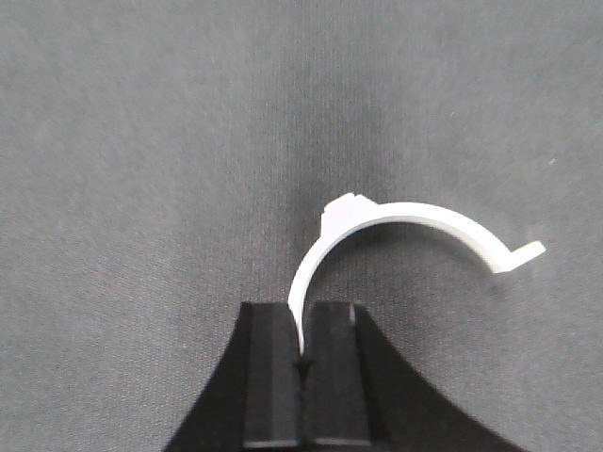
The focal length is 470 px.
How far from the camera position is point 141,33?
28.6 cm

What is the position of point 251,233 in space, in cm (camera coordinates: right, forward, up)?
(-2.7, 25.2, -1.2)

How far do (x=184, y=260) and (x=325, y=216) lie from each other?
0.262ft

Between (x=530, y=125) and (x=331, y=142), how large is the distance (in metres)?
0.108

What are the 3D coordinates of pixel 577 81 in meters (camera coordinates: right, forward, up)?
(0.151, 0.258, 0.071)

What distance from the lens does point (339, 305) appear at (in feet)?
0.350

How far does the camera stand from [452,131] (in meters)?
0.256

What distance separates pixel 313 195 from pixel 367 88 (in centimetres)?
6.9

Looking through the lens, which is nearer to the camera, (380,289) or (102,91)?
(380,289)

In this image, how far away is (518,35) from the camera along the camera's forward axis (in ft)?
0.873

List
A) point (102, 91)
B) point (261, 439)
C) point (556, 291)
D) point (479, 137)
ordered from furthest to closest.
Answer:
point (102, 91)
point (479, 137)
point (556, 291)
point (261, 439)

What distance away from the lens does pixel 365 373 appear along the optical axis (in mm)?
82

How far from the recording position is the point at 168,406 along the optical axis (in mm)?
235

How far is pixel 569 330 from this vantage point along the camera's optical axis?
229mm

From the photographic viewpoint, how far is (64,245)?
26.0cm

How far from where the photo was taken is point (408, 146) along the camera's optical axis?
25.6 cm

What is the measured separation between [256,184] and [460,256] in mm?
115

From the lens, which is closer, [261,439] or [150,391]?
[261,439]

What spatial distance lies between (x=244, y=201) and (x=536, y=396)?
17.4 cm

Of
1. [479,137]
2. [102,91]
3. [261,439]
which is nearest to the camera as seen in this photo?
[261,439]

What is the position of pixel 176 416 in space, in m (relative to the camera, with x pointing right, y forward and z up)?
(-0.061, 0.234, -0.102)

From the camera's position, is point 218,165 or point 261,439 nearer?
point 261,439

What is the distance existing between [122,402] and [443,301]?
0.169m
